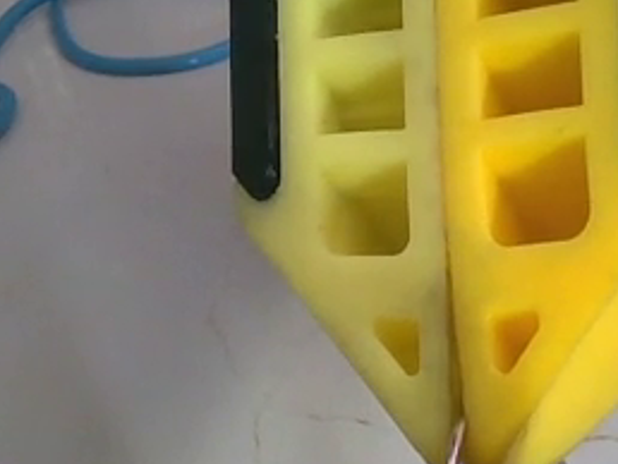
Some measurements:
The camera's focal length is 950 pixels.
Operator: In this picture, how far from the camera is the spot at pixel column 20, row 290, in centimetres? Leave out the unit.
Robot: 38.5
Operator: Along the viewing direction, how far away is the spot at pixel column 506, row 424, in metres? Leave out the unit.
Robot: 0.091
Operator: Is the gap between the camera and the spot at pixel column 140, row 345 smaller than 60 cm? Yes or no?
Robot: Yes.
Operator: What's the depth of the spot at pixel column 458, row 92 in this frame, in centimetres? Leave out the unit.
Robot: 9.5
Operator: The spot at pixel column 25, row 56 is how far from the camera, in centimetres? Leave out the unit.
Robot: 53.5
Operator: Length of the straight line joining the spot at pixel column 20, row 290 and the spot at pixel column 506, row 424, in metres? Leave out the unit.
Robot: 0.321
